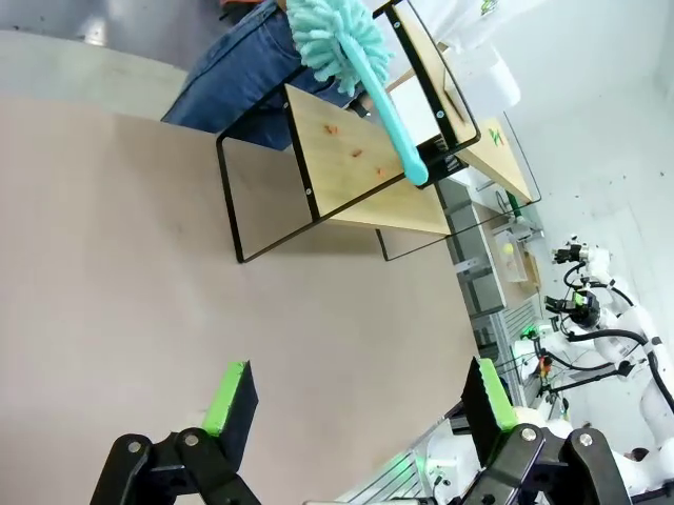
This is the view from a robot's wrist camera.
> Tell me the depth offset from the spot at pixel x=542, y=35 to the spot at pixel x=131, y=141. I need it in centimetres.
-148.1 centimetres
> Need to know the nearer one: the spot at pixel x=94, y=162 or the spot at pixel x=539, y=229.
The spot at pixel x=94, y=162
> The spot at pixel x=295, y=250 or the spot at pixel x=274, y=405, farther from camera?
The spot at pixel x=295, y=250
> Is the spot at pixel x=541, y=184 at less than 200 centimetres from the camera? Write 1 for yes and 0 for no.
0
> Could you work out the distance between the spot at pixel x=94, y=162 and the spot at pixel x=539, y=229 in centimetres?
325.4 centimetres
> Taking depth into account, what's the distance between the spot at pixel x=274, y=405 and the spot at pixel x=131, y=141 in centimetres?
40.6 centimetres
